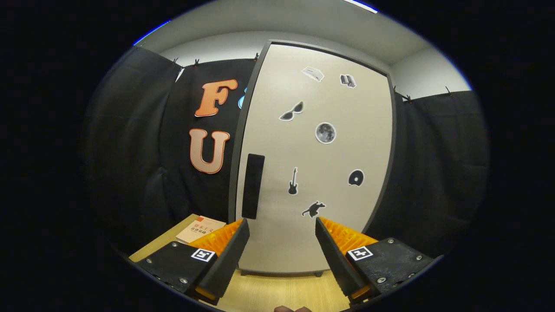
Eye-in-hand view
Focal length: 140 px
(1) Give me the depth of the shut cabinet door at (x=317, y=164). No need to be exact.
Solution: The shut cabinet door at (x=317, y=164) sits about 26 cm away.
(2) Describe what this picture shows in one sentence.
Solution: A fisheye view from a gripper with two jaws shows a pale door-like panel decorated with stickers, with dark curtains on both sides and large letters hanging on the left.
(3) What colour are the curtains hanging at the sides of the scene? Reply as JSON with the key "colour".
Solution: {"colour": "black"}
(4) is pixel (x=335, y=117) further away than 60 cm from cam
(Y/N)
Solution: N
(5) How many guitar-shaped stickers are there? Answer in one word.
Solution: One
